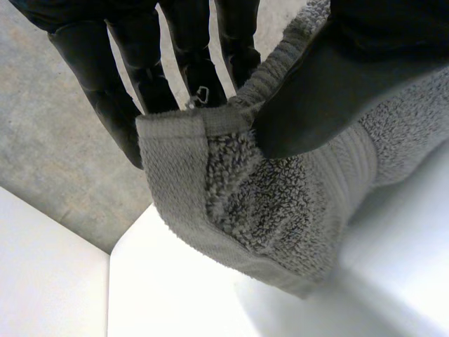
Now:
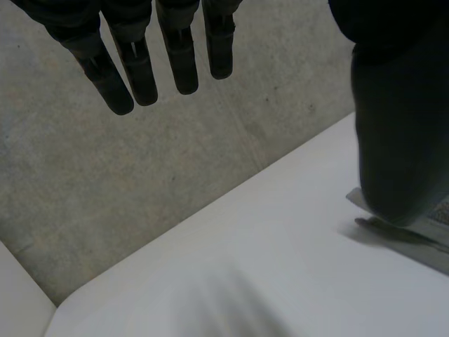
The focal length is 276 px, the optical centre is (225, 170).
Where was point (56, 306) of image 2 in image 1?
[108, 254]
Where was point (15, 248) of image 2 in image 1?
[56, 216]
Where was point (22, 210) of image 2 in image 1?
[49, 184]
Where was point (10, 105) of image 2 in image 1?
[0, 90]
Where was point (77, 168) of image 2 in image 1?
[84, 135]
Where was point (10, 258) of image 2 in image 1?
[57, 225]
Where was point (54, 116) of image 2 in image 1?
[45, 90]
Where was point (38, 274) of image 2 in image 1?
[84, 233]
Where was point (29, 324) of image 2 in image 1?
[95, 269]
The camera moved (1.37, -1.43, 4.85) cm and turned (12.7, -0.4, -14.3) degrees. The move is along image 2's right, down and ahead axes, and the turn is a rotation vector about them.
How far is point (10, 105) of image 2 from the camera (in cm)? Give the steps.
Same point in image 1: (0, 90)
Lens distortion: small
Without the rotation = (0, 90) rotated by (-12.7, 0.4, 14.3) degrees = (34, 104)
Disparity in x = 34 - 10 = 24 px
Pixels from centre = 34 - 225 = -191 px
Depth = (focal length * move right - pixels from centre * move ahead) / disparity = (276 * 1.37 - (-191) * 4.85) / 24 = (378.12 - (-926.35)) / 24 = 1304.47 / 24 = 54.4 cm
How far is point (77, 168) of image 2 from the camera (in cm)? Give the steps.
Same point in image 1: (84, 135)
Lens distortion: small
Without the rotation = (84, 135) rotated by (-12.7, 0.4, 14.3) degrees = (94, 163)
Disparity in x = 94 - 77 = 17 px
Pixels from centre = 94 - 225 = -131 px
Depth = (focal length * move right - pixels from centre * move ahead) / disparity = (276 * 1.37 - (-131) * 4.85) / 17 = (378.12 - (-635.35)) / 17 = 1013.47 / 17 = 59.6 cm
